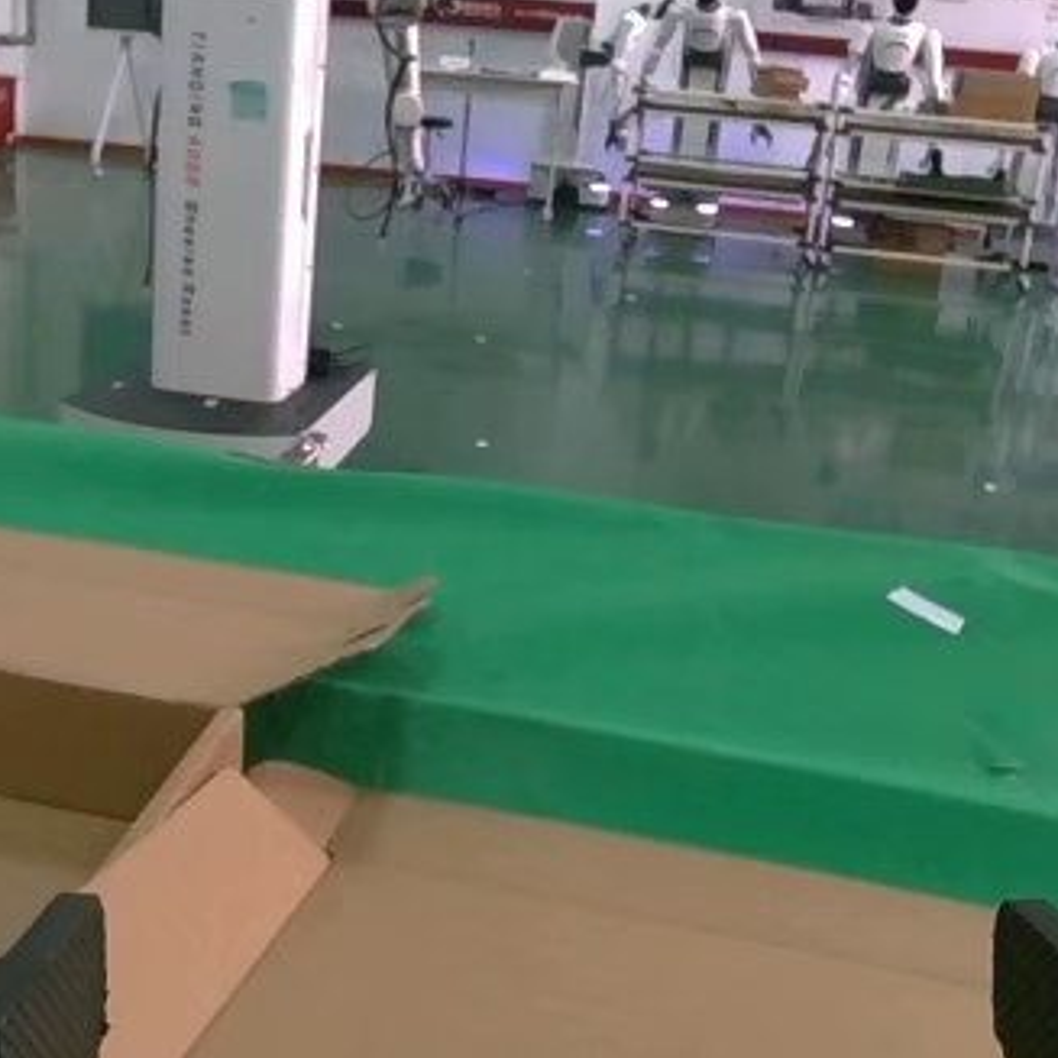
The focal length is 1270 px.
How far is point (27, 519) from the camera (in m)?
0.728
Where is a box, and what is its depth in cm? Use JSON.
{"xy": [988, 95], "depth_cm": 582.8}
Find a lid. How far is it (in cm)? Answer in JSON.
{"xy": [147, 622], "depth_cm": 57.1}
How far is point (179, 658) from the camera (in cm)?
50.8
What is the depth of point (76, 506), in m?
0.750
